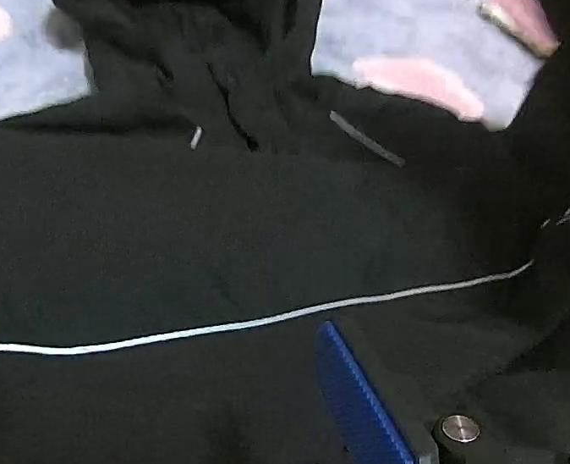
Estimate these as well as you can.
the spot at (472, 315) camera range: 0.280 meters
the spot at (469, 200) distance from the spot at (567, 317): 0.110 meters
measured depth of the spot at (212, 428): 0.194 meters
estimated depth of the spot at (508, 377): 0.252 meters
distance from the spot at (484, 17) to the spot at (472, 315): 0.649 meters
